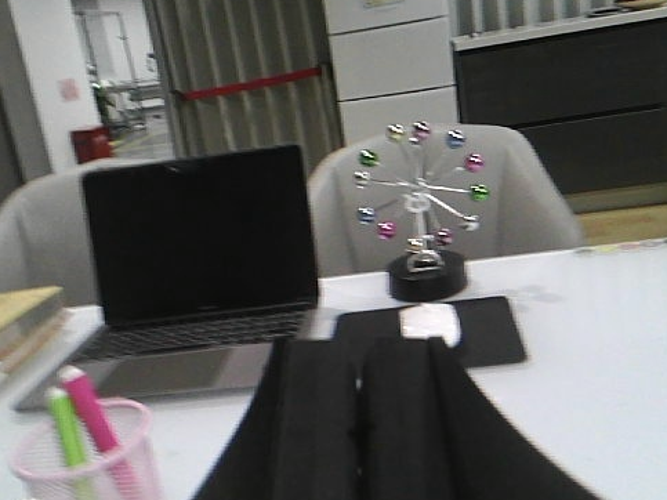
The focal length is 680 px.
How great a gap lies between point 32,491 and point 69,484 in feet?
0.096

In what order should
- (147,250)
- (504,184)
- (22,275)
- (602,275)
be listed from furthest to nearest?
(22,275)
(504,184)
(147,250)
(602,275)

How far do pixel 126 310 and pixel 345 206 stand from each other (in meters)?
0.390

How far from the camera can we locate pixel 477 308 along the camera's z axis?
79.3 cm

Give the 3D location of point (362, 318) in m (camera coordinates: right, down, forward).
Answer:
(0.035, 0.081, 0.819)

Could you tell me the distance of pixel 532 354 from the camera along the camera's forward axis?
677mm

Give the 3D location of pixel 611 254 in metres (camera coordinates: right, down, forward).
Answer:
(0.359, 0.006, 0.879)

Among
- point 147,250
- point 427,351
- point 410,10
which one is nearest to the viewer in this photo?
point 427,351

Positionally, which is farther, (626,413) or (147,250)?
(147,250)

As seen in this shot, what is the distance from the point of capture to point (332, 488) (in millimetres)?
83

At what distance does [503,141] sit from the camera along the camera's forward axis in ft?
3.537

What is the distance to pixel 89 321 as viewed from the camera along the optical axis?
0.971 m

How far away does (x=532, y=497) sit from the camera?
0.076 m

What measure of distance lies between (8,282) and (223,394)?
29.10 inches

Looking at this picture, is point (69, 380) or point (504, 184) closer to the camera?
point (69, 380)

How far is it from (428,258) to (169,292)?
34.4 centimetres

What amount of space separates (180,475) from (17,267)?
836 mm

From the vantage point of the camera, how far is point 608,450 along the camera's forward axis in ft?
1.724

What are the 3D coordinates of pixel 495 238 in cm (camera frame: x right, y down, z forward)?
(25.4, -1.9, 106.3)

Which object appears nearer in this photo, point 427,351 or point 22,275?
point 427,351

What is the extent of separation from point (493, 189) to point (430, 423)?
39.52 inches

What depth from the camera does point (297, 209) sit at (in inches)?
34.08

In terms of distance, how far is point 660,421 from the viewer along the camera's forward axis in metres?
0.546
